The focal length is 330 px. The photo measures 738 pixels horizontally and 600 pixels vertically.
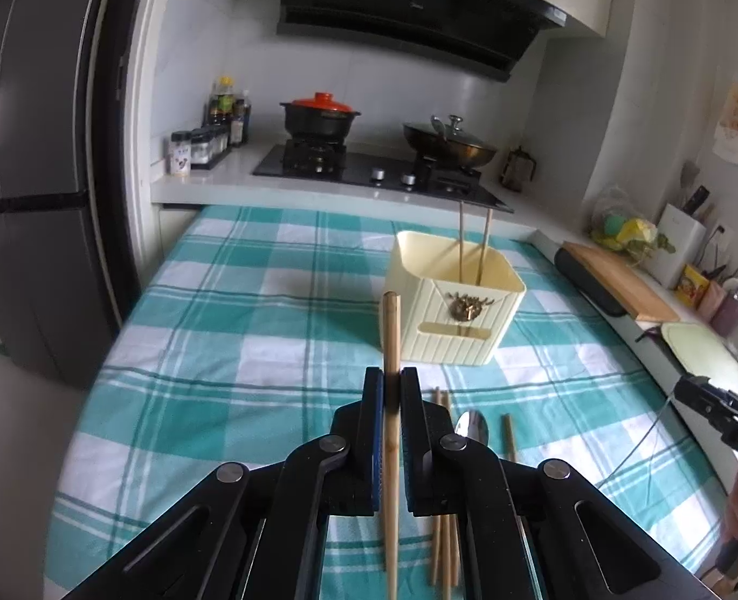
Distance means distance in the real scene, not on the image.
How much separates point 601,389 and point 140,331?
0.690 meters

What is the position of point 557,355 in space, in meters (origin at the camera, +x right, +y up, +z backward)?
(0.310, -0.095, -0.484)

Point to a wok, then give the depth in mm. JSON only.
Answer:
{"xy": [450, 143], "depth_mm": 860}

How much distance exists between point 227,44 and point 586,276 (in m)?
1.392

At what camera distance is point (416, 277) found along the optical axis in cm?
35.7

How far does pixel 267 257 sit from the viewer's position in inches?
22.68

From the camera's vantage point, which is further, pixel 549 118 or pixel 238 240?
pixel 549 118

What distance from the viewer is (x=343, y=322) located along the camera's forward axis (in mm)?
469

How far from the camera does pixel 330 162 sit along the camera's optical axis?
91.4cm

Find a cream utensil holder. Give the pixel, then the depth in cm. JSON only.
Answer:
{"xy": [456, 307], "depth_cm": 37.5}

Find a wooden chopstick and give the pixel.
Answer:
[391,345]

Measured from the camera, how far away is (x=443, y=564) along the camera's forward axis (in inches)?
8.47

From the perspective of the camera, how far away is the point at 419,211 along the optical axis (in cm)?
78.3

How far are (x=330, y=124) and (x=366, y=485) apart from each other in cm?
96.6

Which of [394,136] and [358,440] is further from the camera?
[394,136]

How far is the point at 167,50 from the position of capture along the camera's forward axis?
50.7cm

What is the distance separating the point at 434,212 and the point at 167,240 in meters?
0.689

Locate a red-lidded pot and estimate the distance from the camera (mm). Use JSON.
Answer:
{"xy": [317, 115], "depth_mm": 826}

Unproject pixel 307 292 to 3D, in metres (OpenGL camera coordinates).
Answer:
(-0.095, 0.011, -0.510)

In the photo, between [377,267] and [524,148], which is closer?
[377,267]

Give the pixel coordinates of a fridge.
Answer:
(30,204)

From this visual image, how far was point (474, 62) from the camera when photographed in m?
0.964
